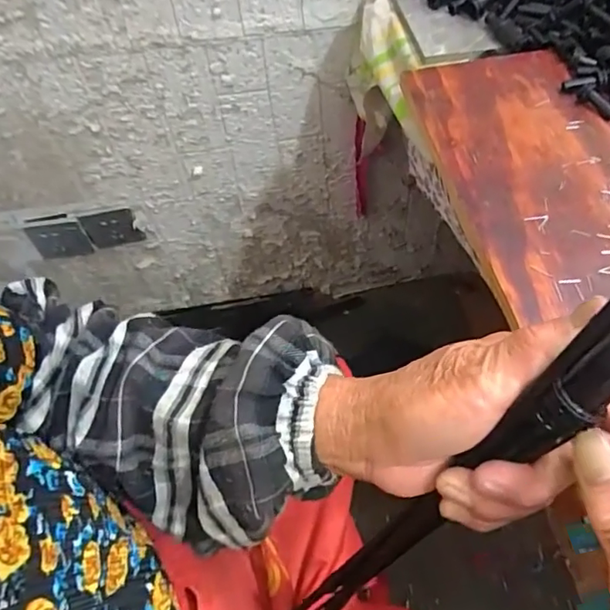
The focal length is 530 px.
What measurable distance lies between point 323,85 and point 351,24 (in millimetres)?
110

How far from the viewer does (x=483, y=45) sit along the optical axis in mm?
543

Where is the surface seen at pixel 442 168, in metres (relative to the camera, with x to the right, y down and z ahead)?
(0.119, -0.118, 0.438)

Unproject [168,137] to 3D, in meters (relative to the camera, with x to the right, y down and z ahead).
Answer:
(-0.209, -0.261, 0.825)

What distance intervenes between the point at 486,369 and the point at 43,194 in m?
0.859

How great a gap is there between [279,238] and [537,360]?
90.2cm

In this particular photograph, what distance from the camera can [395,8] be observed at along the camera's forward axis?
1.953ft

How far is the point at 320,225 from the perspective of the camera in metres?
1.069

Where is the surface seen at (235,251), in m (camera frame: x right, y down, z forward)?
(-0.140, -0.112, 1.090)

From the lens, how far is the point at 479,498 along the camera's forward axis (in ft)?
0.742

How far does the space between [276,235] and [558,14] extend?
665 mm

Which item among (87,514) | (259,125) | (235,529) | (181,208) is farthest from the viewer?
(181,208)

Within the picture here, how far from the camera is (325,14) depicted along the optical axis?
674 millimetres

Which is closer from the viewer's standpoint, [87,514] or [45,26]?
[87,514]

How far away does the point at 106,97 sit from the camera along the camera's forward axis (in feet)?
2.448

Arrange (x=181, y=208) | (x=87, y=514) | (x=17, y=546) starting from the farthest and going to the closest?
(x=181, y=208) → (x=87, y=514) → (x=17, y=546)

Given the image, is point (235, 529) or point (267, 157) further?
point (267, 157)

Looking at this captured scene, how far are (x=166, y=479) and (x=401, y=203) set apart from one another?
2.789 feet

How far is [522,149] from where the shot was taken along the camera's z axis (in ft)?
1.410

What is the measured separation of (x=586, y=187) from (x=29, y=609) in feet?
1.415

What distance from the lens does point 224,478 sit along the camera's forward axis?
0.258 m

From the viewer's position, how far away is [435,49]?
53.6cm
